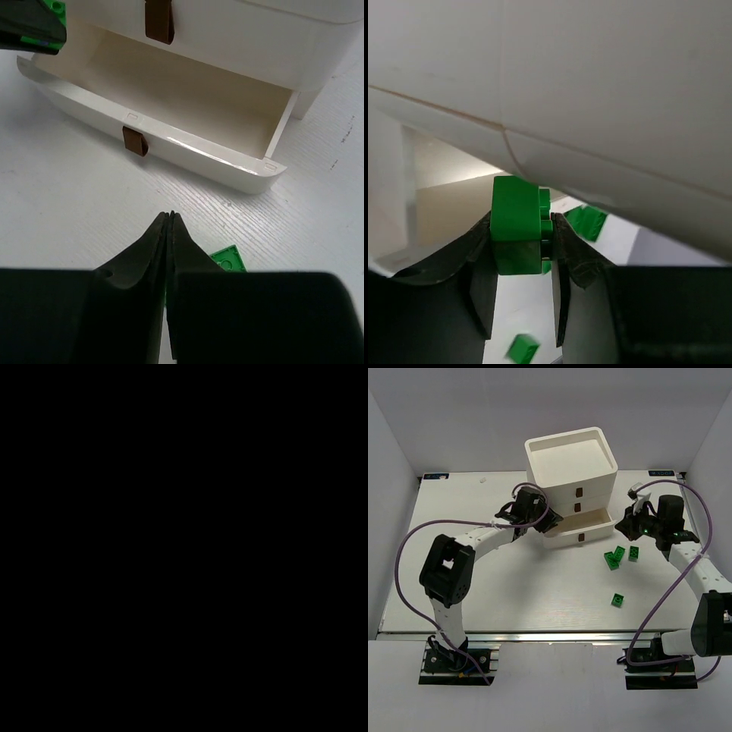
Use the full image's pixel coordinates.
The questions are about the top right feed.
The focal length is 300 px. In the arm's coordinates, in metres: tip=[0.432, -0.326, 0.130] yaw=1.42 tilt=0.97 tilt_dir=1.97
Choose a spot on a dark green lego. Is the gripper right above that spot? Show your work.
Dark green lego: pixel (515, 221)
Where the gripper would land: (415, 168)
Error right in the image: about -0.022 m (as if seen from straight overhead; perspective puts the point's pixel right of the landing spot)
Error up in the image: about 0.015 m (as if seen from straight overhead; perspective puts the point's pixel below the landing spot)
Image right, in the arm's axes = (cos(yaw), sin(yaw)) = (cos(1.42), sin(1.42)) = (0.150, 0.989)
Image up, in the arm's axes = (-sin(yaw), cos(yaw)) = (-0.989, 0.150)
Move = error right * image right + error up * image up = -0.022 * (0.150, 0.989) + 0.015 * (-0.989, 0.150) = (-0.018, -0.020) m
Goal = tip + move = (0.432, -0.326) + (-0.018, -0.020) = (0.414, -0.346) m
Distance to move = sqrt((-0.018)^2 + (-0.020)^2) = 0.027 m
Lined up (within 0.02 m)? 0.027 >= 0.02, so no
